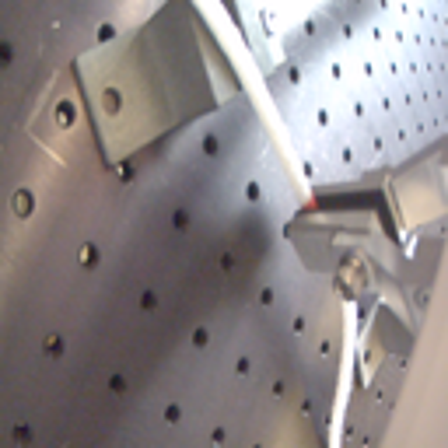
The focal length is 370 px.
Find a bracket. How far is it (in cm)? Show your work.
Pixel: (131, 92)
Opposite edges: (90, 113), (199, 50)
Apparent span = √((199 − 90)² + (113 − 50)²) = 126 px
True span ≈ 3.6 cm
Depth = focal length × true span ÷ apparent span = 370 × 3.6 ÷ 126 = 10.6 cm
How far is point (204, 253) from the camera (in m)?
0.133
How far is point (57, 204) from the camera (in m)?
0.101
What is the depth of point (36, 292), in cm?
9.8
